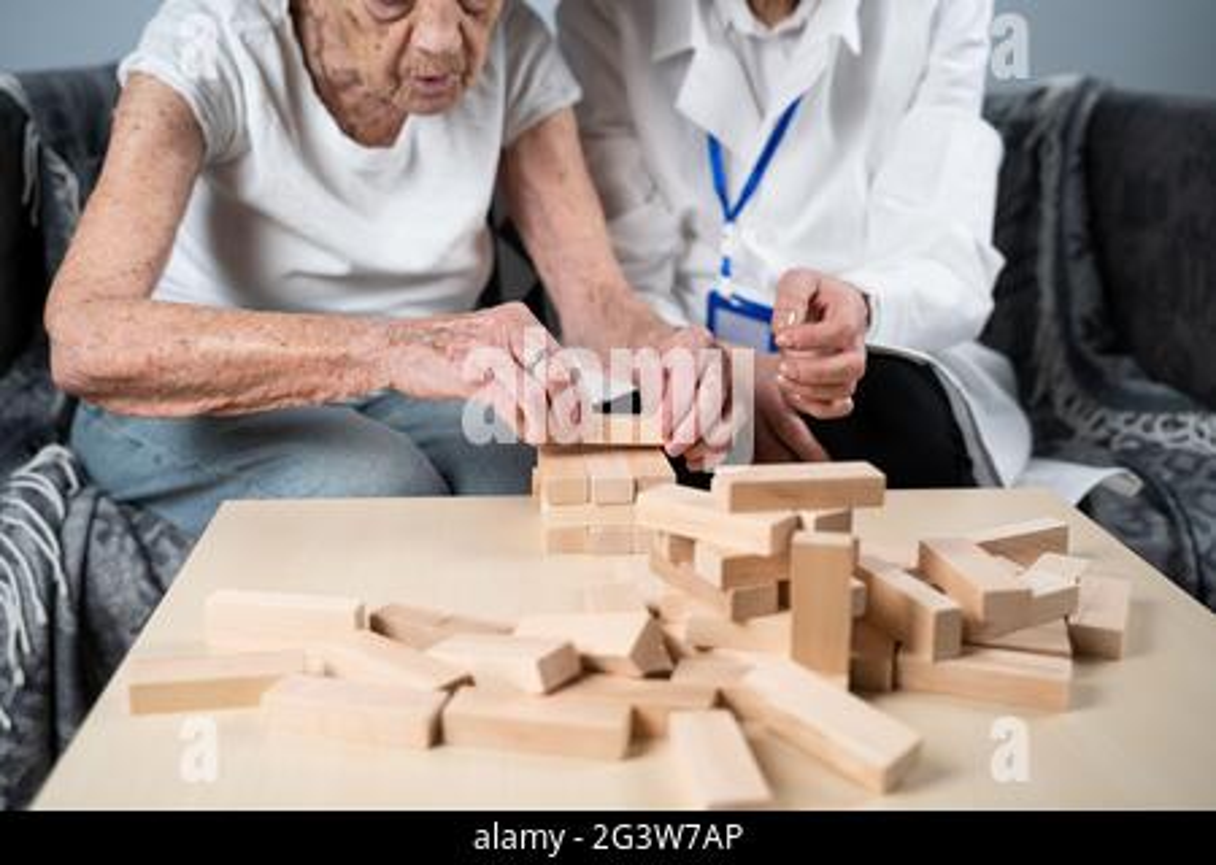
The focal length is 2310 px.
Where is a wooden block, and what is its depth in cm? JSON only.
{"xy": [828, 723], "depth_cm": 73.9}
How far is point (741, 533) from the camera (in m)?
0.78
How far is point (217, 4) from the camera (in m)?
1.06
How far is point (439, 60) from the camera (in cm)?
105.8
